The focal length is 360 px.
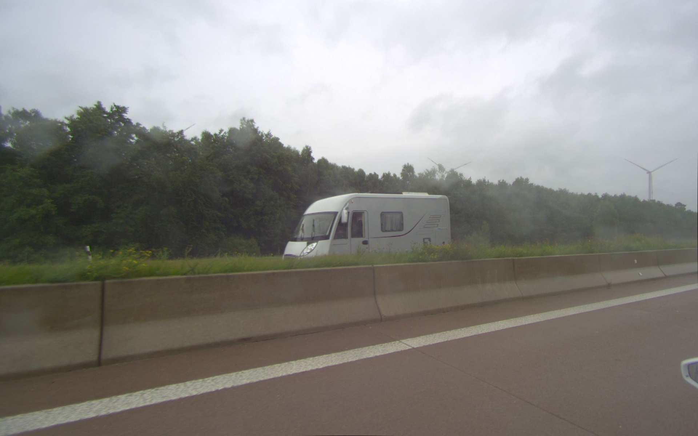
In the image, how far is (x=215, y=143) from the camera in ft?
169

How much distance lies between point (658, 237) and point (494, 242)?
8532 millimetres

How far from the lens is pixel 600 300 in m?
6.96

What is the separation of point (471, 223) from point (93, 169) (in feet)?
129

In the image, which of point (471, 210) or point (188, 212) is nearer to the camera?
point (471, 210)

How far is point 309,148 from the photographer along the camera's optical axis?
73933 mm

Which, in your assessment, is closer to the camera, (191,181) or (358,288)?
(358,288)

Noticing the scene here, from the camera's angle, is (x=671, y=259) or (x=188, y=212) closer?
(x=671, y=259)

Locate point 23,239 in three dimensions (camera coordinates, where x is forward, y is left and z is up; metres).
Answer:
(33.03, 30.25, -1.73)

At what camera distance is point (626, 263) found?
10.1 meters

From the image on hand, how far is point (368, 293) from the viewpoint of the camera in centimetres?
546

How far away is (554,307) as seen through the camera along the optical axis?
635cm

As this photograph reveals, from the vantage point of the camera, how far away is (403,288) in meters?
5.93

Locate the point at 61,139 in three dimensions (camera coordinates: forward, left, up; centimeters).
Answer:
(3918, 3179, 856)

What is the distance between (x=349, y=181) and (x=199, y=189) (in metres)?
42.9

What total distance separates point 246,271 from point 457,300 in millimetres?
3709

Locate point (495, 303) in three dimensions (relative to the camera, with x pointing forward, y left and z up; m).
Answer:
(6.62, -2.65, -1.46)

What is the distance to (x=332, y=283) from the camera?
5257 mm

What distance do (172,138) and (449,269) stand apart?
143 feet

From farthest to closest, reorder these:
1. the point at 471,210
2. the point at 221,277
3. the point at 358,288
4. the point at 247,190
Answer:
1. the point at 247,190
2. the point at 471,210
3. the point at 358,288
4. the point at 221,277

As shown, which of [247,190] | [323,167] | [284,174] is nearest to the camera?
[247,190]

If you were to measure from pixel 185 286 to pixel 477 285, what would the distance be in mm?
5051

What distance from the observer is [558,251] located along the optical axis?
875 centimetres
